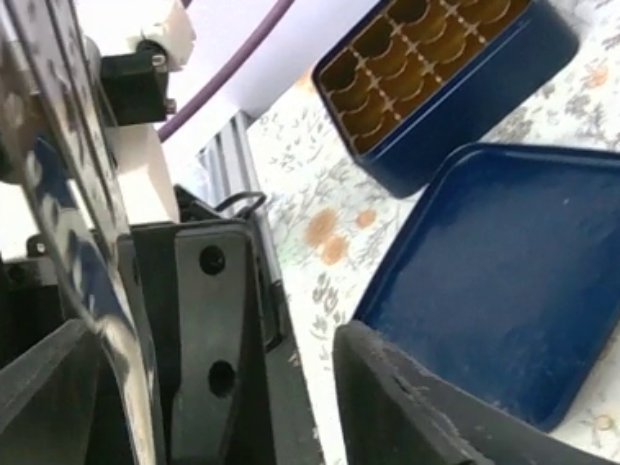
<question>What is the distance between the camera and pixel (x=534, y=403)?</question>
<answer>Its depth is about 16.6 inches.</answer>
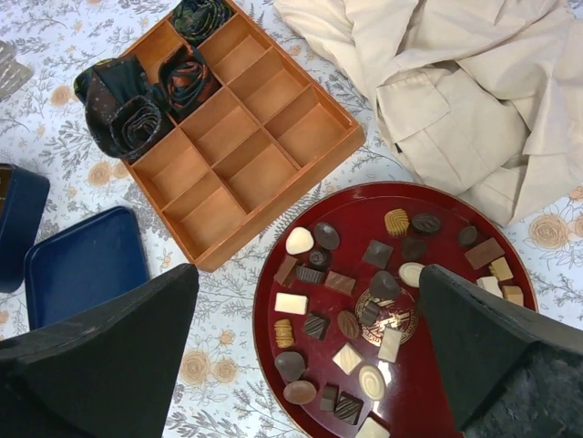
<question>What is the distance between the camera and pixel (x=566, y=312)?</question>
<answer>Its depth is about 15.4 inches.</answer>
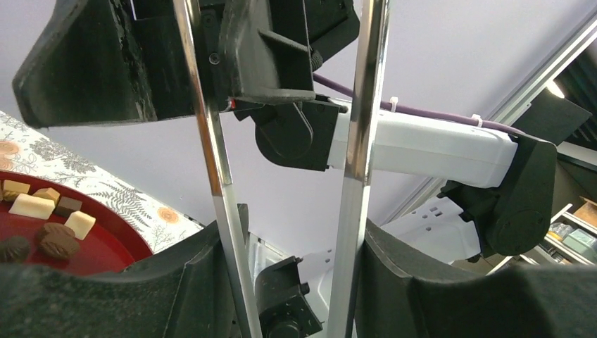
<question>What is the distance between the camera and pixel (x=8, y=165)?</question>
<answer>Its depth is about 15.5 inches.</answer>
